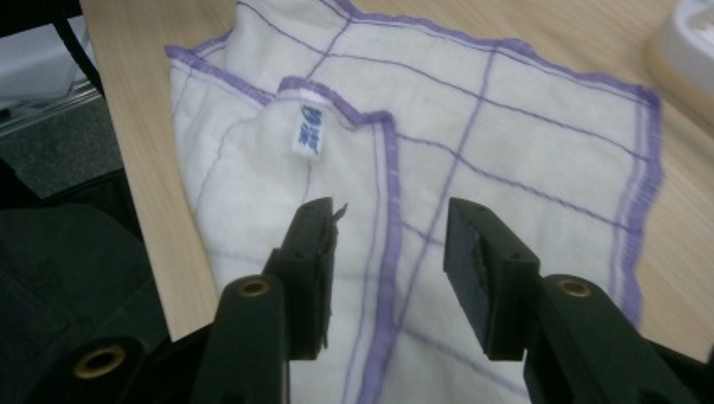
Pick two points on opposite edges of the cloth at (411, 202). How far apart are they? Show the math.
Actual size ≈ 21.8 cm
Edge pixels: (189, 202), (650, 202)
Size in the image = 650 - 189 = 461 px
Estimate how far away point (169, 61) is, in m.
0.225
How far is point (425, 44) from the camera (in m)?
0.222
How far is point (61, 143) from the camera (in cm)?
111.5
